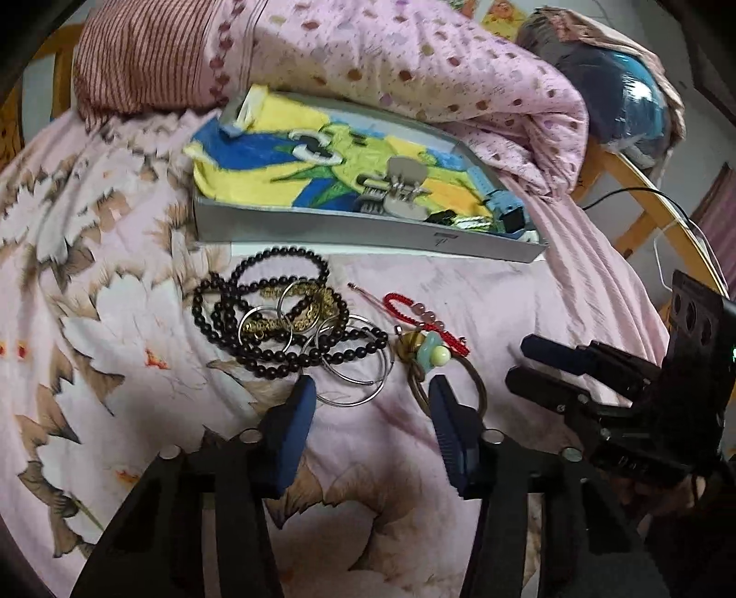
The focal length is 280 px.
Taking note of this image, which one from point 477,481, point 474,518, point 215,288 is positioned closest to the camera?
point 477,481

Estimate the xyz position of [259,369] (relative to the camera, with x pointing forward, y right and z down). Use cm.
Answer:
(12.4, -5.2, 2.8)

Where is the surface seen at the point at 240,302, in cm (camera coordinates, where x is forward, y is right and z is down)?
(14.1, -6.9, -0.4)

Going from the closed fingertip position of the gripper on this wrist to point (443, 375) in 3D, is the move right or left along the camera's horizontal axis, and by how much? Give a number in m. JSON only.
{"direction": "right", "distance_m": 0.032}

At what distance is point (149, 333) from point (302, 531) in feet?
0.389

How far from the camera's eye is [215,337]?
0.123m

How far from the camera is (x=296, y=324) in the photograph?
0.481 ft

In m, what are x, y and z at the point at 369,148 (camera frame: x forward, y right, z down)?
(0.307, 0.000, -0.199)

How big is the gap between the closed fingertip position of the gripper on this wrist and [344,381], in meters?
0.013

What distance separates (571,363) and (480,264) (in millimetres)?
124

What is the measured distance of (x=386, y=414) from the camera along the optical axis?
0.132 meters

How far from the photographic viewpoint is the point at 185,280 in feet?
0.444

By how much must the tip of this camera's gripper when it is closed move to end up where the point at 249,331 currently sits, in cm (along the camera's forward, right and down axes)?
(0.3, -6.1, -2.4)

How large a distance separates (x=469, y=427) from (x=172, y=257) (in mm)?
176

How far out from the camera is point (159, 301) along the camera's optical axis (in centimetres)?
12.3

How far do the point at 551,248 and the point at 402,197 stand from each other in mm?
263

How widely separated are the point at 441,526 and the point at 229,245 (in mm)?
199

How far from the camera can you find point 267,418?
8.5 centimetres

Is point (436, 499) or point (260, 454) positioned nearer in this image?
point (260, 454)

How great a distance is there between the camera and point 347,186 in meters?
0.241

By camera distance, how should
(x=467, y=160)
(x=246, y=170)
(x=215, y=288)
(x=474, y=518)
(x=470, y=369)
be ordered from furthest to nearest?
(x=467, y=160) → (x=246, y=170) → (x=470, y=369) → (x=215, y=288) → (x=474, y=518)

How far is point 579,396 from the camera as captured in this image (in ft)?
0.381

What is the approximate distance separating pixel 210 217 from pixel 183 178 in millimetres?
71

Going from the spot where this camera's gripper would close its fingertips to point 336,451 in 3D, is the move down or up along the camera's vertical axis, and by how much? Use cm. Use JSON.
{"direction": "down", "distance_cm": 2.7}

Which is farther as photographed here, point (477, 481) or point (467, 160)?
point (467, 160)

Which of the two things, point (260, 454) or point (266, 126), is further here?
point (266, 126)

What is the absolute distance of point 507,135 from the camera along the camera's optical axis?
42.0cm
